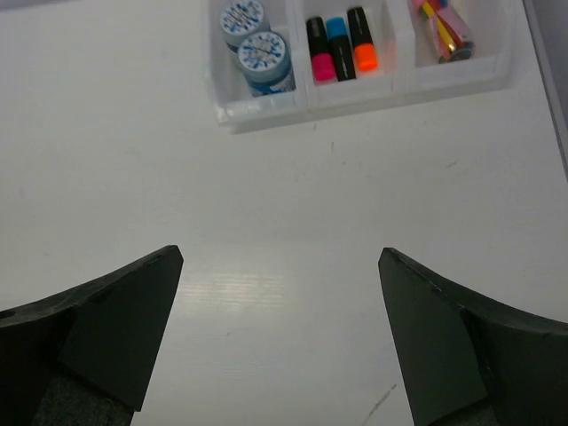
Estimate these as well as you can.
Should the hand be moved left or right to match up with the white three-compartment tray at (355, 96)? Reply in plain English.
To reach the white three-compartment tray at (355, 96), the hand has to go right.
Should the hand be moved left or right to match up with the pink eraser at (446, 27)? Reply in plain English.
To reach the pink eraser at (446, 27), the hand has to go right.
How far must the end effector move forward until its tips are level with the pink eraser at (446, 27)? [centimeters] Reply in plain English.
The axial distance from the jaws to the pink eraser at (446, 27) is 36.6 cm.
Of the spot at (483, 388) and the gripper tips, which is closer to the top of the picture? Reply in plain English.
The gripper tips are closer to the top edge than the spot at (483, 388).
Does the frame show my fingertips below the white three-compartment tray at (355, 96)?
Yes.
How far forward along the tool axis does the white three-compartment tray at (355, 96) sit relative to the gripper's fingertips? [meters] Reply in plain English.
The forward offset of the white three-compartment tray at (355, 96) from the gripper's fingertips along the gripper's axis is 0.314 m.
